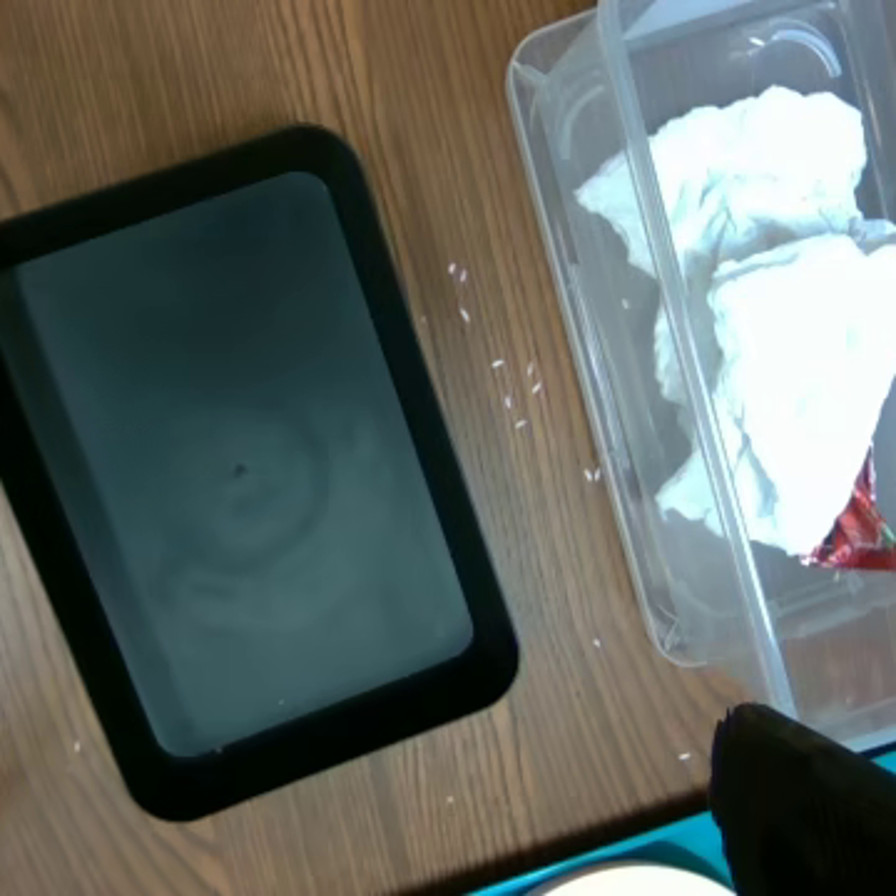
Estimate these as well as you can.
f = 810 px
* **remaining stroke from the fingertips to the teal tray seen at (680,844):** 8.7 in
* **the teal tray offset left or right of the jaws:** right: 7.4 in
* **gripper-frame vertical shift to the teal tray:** down: 12.0 in
